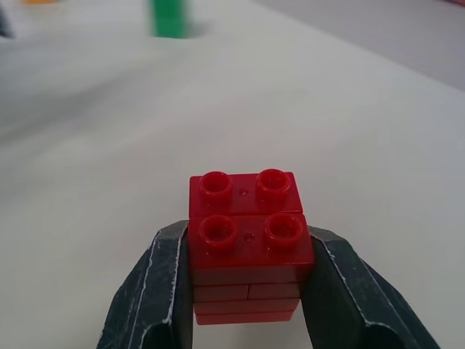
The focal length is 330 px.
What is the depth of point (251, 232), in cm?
8.0
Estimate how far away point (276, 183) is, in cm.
8.8
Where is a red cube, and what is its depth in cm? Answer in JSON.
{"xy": [246, 247], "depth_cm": 7.7}
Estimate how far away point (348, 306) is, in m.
0.061
